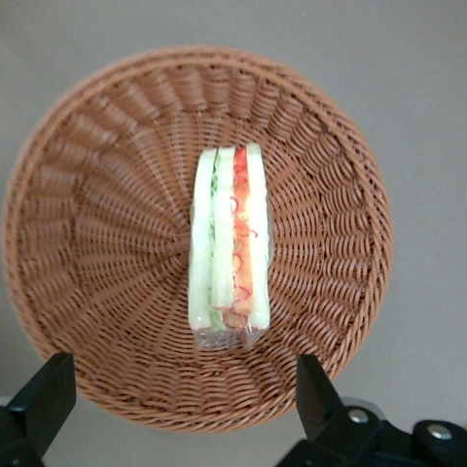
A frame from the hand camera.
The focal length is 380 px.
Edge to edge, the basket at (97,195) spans 29 cm.
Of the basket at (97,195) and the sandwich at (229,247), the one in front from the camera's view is the sandwich.
